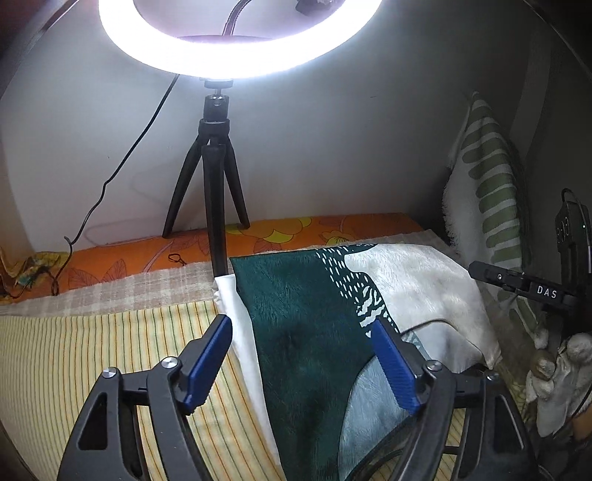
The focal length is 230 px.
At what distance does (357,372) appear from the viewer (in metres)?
0.151

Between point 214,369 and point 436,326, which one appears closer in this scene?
point 214,369

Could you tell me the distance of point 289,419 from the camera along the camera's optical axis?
0.117 m

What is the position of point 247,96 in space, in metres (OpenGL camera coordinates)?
(-0.060, 0.188, -0.217)

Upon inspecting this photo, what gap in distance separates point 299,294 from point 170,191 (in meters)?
0.212

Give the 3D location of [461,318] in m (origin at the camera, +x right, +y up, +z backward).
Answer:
(0.182, -0.070, -0.199)

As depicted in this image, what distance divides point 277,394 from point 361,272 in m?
0.138

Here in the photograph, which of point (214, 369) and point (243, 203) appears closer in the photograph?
point (214, 369)

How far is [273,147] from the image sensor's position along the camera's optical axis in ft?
0.934

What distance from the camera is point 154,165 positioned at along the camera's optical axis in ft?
0.707

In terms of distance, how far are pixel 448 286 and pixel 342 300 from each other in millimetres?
146

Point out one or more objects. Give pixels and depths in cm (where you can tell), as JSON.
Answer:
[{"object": "orange flowered sheet", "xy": [148, 255], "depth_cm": 25.9}, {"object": "ring light", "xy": [237, 37]}, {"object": "black tripod", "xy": [215, 192], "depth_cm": 21.6}, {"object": "yellow striped sheet", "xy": [93, 348]}]

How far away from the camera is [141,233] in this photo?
10.74 inches

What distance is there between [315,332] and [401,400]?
0.336 ft

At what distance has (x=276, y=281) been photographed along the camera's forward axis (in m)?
0.191

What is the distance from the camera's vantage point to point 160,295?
0.718 feet

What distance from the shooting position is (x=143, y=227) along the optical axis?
26.9cm

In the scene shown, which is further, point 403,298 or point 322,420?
point 403,298
